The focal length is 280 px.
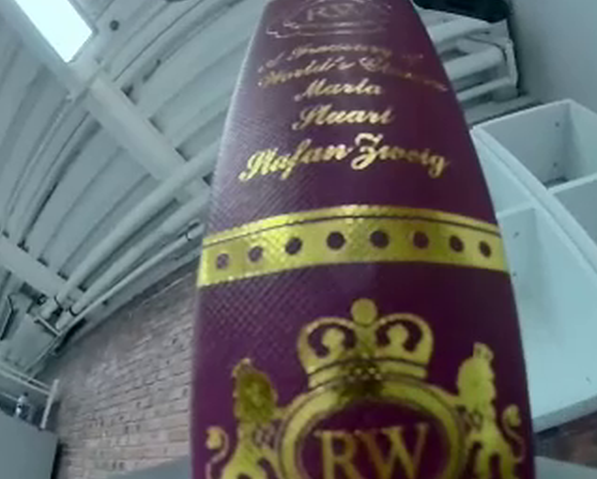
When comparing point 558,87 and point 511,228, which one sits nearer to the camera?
point 511,228

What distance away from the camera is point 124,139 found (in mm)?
1529

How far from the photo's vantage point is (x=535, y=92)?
1047mm

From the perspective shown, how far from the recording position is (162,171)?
65.75 inches

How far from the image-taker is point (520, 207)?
402 mm

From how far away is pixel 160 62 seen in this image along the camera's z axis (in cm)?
145.7

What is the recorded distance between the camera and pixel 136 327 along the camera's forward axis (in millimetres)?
1771

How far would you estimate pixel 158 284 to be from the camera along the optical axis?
6.433 ft

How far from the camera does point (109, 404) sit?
4.631 ft

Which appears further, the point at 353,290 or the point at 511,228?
the point at 511,228

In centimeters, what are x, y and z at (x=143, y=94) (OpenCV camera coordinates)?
(-90.5, -85.3, 156.7)

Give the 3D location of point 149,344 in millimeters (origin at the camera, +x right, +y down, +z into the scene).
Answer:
(-880, 567, 1512)

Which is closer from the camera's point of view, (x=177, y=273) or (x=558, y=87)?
(x=558, y=87)

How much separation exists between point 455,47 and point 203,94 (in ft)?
4.364

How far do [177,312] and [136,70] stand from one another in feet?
4.462

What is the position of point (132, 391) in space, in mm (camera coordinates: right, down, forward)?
(-938, 772, 1331)

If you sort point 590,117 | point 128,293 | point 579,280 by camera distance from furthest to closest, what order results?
point 128,293, point 590,117, point 579,280

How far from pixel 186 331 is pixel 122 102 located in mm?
1303

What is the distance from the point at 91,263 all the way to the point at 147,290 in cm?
44.5

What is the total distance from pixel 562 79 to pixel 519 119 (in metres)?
0.694

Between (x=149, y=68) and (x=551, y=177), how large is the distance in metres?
1.914

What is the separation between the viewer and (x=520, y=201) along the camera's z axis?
1.414 feet

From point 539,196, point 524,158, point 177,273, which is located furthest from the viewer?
point 177,273
